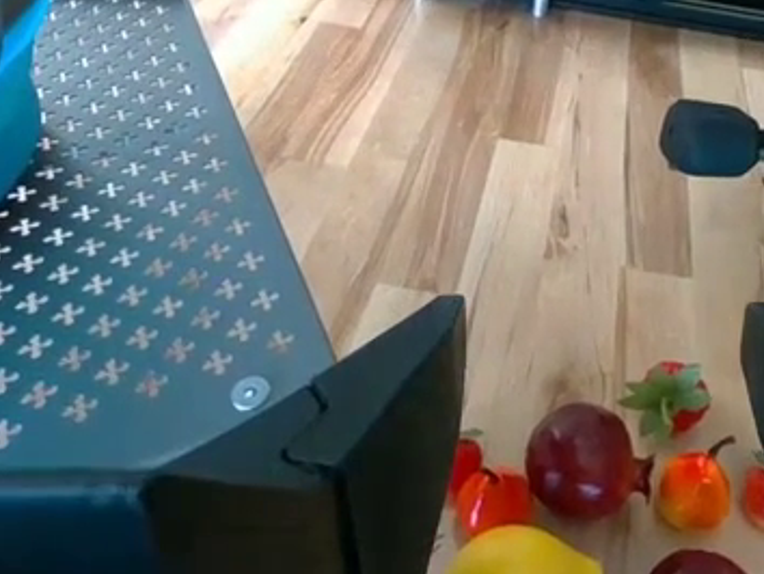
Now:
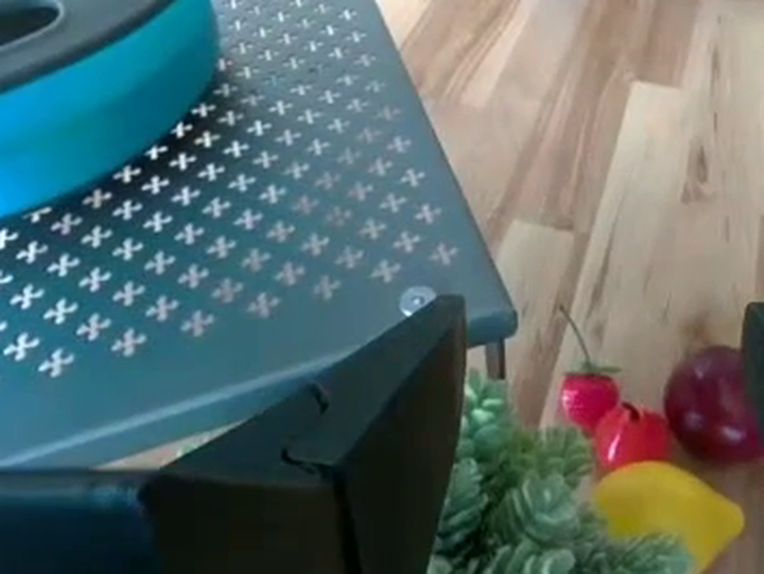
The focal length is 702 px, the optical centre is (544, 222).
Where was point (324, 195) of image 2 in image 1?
[154, 284]
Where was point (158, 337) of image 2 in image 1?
out of view
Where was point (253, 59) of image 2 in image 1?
[82, 137]
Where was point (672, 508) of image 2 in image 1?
[531, 571]
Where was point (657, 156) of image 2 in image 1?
[521, 213]
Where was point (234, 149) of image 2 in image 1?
[55, 238]
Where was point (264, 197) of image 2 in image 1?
[87, 289]
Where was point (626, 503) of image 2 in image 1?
[485, 571]
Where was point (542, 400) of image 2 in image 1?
hidden
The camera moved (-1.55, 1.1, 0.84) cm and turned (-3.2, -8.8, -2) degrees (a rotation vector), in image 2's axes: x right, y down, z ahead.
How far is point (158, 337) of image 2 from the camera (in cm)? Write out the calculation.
Match in image 1: out of view, so can't triangulate
Estimated depth ~ 17.5 cm
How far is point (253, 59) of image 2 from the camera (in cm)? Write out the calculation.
Match in image 1: (82, 137)
Lens distortion: small
With the camera's turn undone = (82, 137) rotated by (3.2, 8.8, 2) degrees = (224, 92)
Disparity in y = 92 - 59 = 33 px
Pixels from centre = 92 - 222 = -130 px
Depth = (focal length * move down - pixels from centre * move ahead) / disparity = (702 * 1.1 - (-130) * 0.84) / 33 = (772.2 - (-109.2)) / 33 = 881.4 / 33 = 26.7 cm
